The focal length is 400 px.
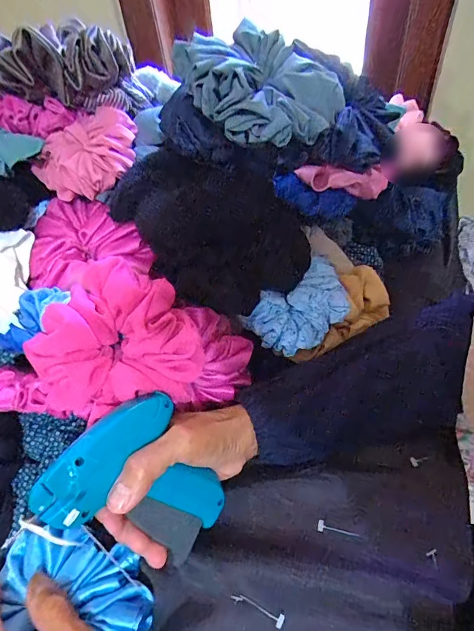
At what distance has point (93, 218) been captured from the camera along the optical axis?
0.382 m

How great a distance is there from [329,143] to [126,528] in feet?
1.114

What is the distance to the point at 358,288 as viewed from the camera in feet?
1.235

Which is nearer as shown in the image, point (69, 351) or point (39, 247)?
point (69, 351)

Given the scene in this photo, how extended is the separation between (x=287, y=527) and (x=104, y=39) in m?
0.429

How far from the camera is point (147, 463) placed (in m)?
0.247

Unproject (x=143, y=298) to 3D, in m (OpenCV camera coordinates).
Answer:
(-0.064, -0.011, 0.276)

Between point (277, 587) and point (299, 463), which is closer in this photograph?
point (277, 587)

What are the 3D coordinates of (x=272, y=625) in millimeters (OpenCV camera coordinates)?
(24, 210, 266)

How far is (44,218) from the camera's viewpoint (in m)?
0.382

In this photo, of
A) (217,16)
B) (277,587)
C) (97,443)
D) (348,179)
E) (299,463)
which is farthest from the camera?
(217,16)

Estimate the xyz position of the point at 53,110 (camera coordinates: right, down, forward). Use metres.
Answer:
(-0.173, -0.193, 0.379)

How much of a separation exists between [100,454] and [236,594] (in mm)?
140

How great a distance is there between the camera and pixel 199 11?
66.3cm

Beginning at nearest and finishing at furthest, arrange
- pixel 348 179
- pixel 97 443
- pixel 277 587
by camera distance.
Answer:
pixel 97 443 → pixel 277 587 → pixel 348 179

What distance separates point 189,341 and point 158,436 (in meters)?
0.069

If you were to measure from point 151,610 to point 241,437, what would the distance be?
0.434 ft

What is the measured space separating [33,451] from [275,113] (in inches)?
13.31

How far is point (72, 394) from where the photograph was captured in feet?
0.936

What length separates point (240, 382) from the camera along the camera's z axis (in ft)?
1.162

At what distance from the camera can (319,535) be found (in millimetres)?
301

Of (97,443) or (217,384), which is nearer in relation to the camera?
(97,443)

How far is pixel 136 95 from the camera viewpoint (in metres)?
0.407
